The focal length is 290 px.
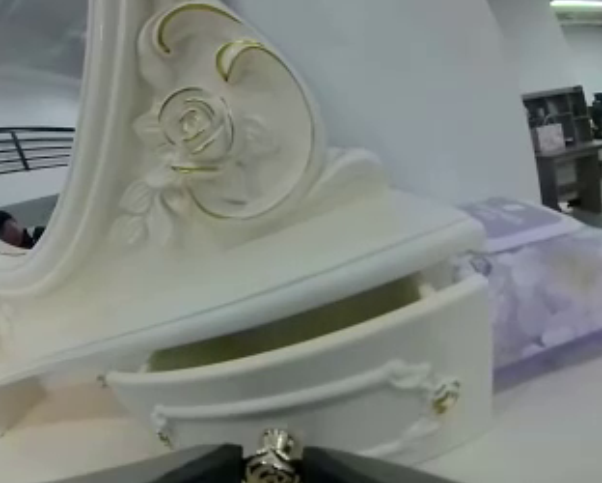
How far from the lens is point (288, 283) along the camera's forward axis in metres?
0.11

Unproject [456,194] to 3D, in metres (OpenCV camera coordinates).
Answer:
(0.137, -0.045, 0.249)

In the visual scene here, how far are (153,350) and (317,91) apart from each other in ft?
0.73

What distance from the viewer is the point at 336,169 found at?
8.76 inches

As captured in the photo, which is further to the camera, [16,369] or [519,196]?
[519,196]

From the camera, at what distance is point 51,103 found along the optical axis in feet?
13.13

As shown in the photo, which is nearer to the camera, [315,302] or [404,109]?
[315,302]

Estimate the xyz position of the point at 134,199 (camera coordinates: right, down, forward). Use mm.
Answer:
(-150, -43, 244)

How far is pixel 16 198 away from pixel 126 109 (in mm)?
5867

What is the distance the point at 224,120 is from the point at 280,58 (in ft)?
0.20

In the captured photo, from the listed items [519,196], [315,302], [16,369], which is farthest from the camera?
[519,196]

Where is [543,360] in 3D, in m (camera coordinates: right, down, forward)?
(0.117, 0.050, 0.110)

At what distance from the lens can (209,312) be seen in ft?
0.36

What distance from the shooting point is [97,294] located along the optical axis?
0.904ft

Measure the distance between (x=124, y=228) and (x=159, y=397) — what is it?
0.20 meters

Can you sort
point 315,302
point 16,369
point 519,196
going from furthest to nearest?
point 519,196
point 16,369
point 315,302

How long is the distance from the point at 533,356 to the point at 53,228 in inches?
15.36

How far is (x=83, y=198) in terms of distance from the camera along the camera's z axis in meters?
0.23

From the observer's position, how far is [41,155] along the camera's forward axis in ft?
14.97

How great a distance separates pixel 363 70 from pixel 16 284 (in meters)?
0.45

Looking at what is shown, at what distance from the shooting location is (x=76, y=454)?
176mm

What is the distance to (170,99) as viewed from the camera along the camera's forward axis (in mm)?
207

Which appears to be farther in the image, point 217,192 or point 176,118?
point 217,192
